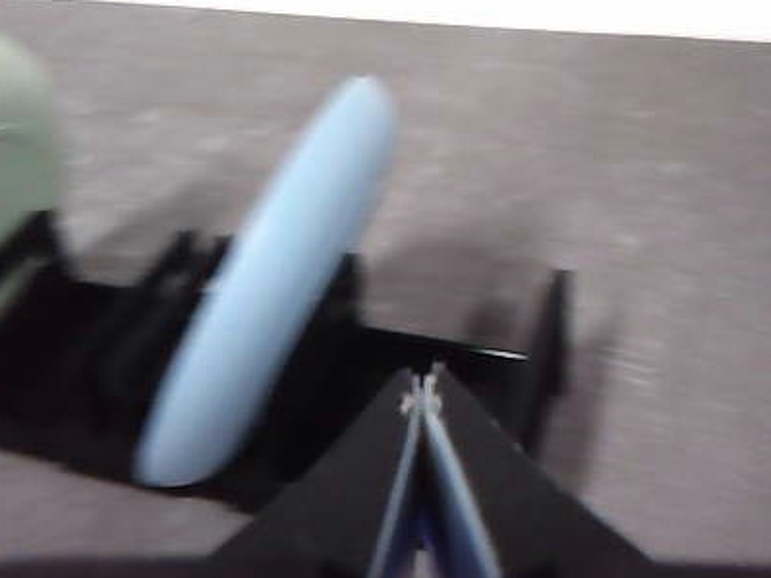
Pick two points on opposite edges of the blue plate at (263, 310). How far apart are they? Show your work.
Real size ≈ 18.3 cm
Edges: (158, 487), (379, 88)
Apparent size = sqrt((379 - 158)^2 + (487 - 88)^2) = 456 px
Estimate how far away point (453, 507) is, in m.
0.095
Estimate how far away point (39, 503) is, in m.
0.435
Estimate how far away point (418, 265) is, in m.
0.549
